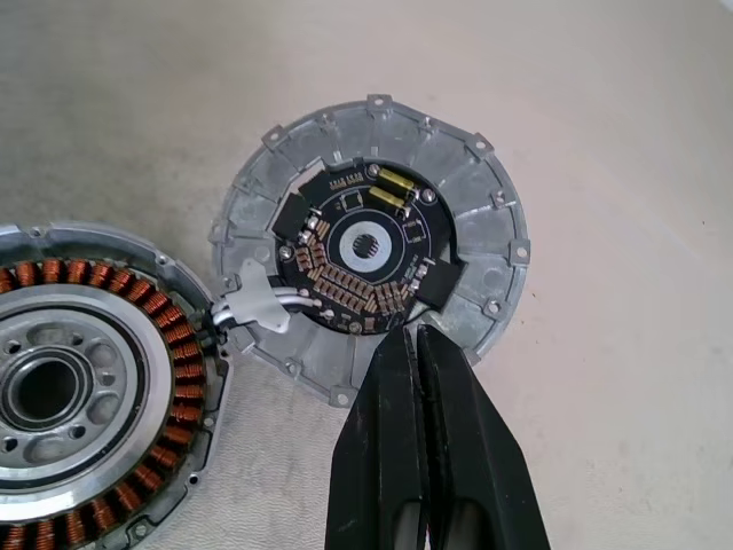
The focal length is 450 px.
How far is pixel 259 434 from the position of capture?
146 millimetres

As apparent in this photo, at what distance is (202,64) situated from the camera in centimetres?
20.7

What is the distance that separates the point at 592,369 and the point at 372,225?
145mm

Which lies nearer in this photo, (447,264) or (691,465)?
(447,264)

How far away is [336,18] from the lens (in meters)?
0.260

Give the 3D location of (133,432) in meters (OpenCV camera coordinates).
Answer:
(-0.058, 0.041, 0.113)

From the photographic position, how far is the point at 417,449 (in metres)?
0.065

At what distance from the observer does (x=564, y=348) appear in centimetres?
20.9

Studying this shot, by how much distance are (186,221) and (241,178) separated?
0.049 m

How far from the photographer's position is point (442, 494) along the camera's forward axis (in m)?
0.063

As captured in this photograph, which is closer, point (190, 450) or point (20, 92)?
point (190, 450)

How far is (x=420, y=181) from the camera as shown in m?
0.130

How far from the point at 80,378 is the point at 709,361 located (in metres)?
0.293

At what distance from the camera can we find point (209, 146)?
7.42 inches

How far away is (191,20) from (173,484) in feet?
0.680

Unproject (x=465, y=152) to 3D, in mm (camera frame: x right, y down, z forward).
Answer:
(29, -34, 126)

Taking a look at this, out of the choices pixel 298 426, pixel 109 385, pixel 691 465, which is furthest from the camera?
pixel 691 465
